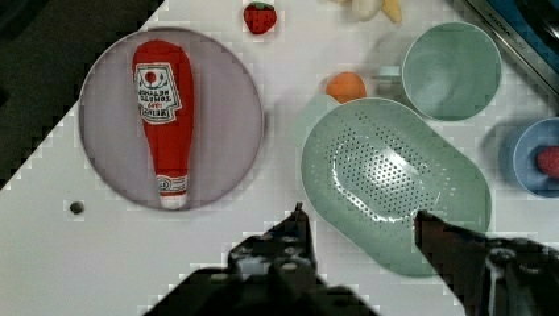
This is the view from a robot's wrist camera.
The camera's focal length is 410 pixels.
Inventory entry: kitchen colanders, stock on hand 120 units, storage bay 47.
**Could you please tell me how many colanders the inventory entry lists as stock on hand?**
The entry lists 120 units of colanders as stock on hand.

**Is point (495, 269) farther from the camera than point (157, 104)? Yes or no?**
No

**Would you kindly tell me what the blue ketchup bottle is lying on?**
The ketchup bottle is actually red, and it is lying on a round plate.

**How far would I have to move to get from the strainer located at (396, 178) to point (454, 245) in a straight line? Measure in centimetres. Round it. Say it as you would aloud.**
Forty-one centimetres

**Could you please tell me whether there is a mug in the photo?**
Yes, there is a mug.

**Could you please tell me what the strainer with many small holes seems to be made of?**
The strainer seems to be made of plastic.

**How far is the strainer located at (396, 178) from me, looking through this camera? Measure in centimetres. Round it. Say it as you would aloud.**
Fifty-five centimetres

